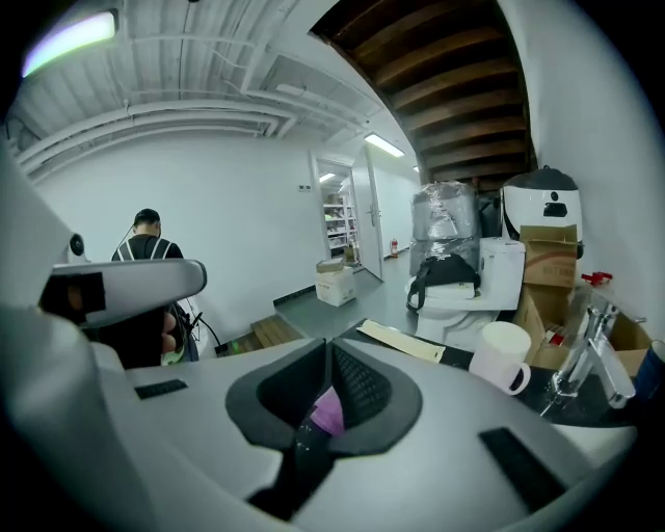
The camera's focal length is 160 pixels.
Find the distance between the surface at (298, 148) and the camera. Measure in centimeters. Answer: approx. 197 cm
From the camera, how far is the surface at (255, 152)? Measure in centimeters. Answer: approx. 160 cm
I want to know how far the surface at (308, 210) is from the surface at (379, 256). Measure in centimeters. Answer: approx. 121 cm
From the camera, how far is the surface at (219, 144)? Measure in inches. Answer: approx. 52 in
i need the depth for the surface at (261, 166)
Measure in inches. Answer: approx. 66 in
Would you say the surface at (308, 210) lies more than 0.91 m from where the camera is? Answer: yes
